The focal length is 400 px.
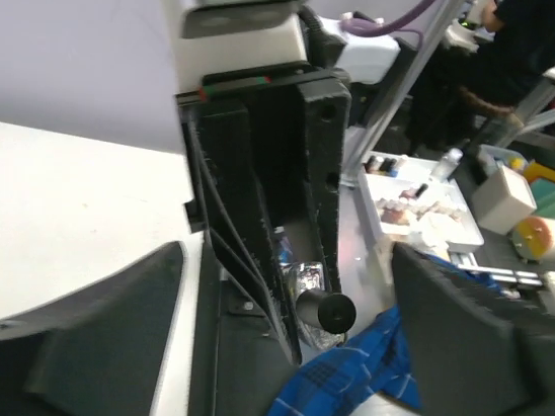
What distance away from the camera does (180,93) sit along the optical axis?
17.3 centimetres

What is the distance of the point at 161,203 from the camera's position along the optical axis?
2.492 feet

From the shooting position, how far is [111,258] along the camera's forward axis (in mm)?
660

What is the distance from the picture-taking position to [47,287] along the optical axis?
0.600 meters

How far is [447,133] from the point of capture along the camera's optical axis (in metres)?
2.228

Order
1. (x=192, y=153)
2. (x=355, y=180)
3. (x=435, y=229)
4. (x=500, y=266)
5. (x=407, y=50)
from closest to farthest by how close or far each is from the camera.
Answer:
(x=192, y=153), (x=407, y=50), (x=435, y=229), (x=355, y=180), (x=500, y=266)

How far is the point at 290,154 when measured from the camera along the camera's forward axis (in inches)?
7.78

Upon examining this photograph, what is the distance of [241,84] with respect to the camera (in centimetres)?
16.7

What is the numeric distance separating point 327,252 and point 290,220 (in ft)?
0.140

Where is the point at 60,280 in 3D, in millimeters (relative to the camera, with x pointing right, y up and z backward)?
(-331, -111, -612)

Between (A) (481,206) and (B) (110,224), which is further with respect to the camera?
(A) (481,206)

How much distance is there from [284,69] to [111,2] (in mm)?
631

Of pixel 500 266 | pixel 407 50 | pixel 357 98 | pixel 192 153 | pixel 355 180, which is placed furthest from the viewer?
pixel 500 266

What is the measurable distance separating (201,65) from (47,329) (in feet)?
0.404

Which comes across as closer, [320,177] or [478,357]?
[478,357]

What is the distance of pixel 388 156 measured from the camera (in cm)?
96.9

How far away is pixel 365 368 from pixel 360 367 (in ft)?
0.046

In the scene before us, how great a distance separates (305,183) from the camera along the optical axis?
0.189 m

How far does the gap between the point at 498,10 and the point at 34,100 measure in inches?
66.63

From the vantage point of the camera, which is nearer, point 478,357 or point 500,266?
point 478,357

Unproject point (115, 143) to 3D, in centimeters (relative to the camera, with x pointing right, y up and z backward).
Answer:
(-35.6, 14.3, -88.4)

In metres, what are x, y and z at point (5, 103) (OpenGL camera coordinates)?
(-0.542, 0.208, -0.801)

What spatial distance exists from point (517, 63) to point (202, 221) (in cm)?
185.1
